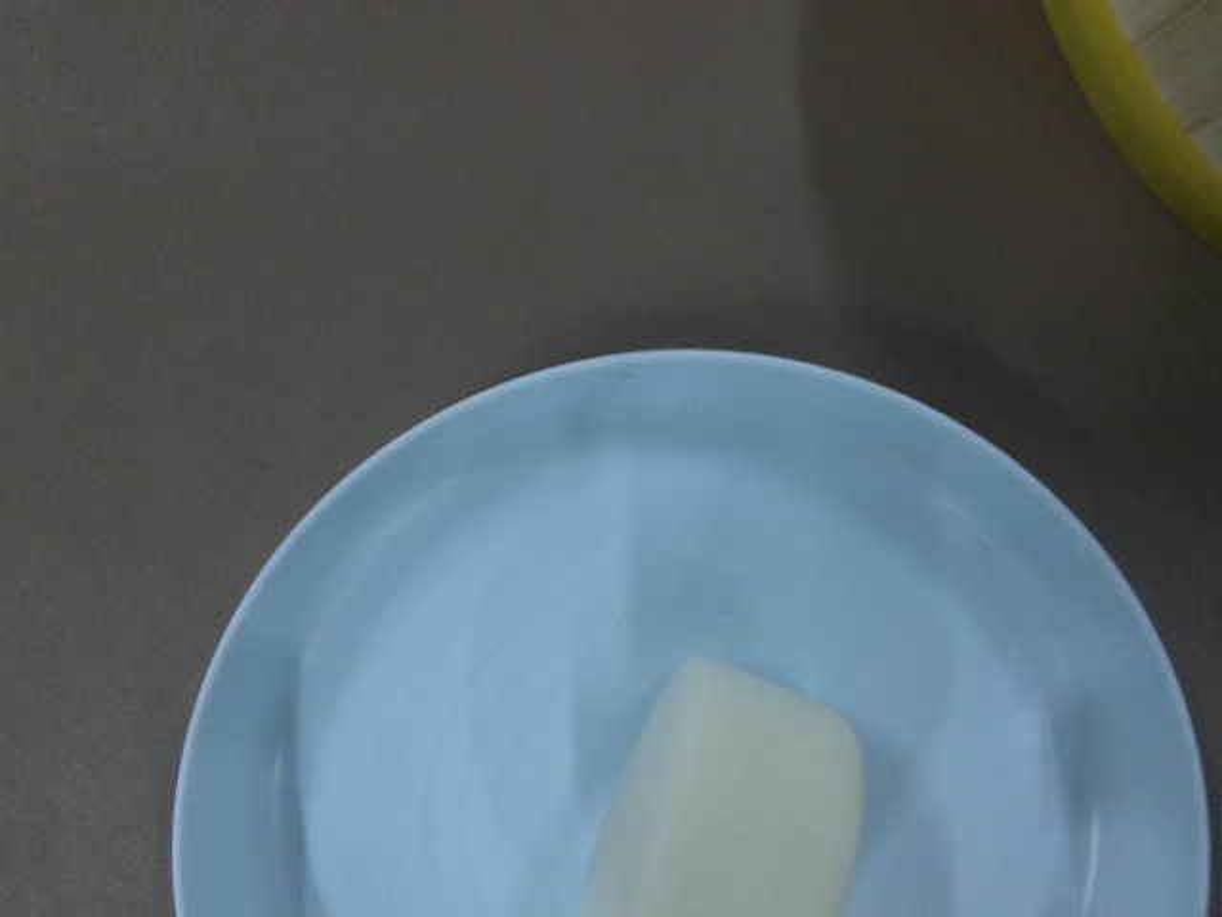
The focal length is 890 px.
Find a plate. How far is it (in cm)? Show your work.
Position in the image: (443, 663)
Opposite edges: (226, 634), (1154, 634)
Apparent span = 1154 - 226 = 928 px
Actual span: about 16.0 cm
Depth = focal length * actual span / apparent span = 890 * 16.0 / 928 = 15.3 cm
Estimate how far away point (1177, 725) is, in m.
0.15
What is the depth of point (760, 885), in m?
0.13
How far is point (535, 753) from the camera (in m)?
0.17
